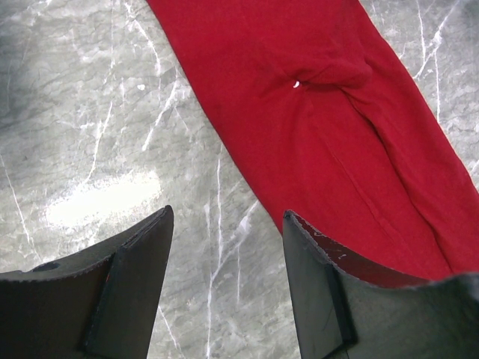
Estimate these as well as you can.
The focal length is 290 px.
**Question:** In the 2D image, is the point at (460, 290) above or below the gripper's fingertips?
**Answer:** below

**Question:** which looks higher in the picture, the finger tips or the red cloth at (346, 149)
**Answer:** the red cloth at (346, 149)

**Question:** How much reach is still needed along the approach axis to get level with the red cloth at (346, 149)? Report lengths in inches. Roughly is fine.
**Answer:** 7 inches

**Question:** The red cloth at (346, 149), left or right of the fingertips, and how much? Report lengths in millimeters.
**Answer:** 132 millimeters right

